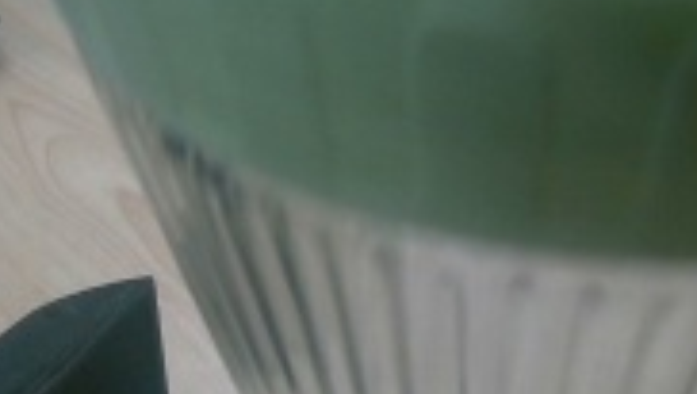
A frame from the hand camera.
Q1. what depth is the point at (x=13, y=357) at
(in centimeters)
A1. The point at (x=13, y=357) sits about 7.6cm away.

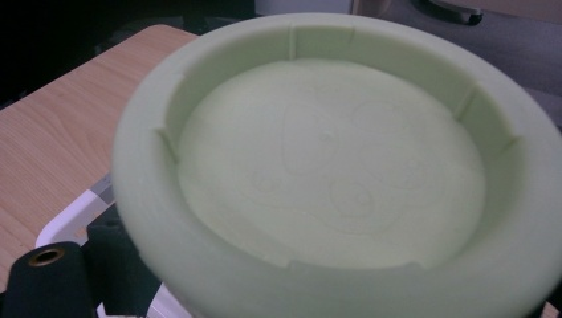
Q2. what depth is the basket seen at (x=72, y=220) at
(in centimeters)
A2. The basket seen at (x=72, y=220) sits about 18.7cm away.

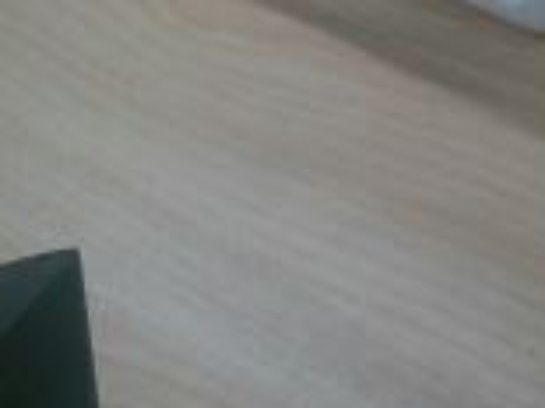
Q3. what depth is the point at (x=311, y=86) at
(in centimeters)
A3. The point at (x=311, y=86) sits about 19.2cm away.

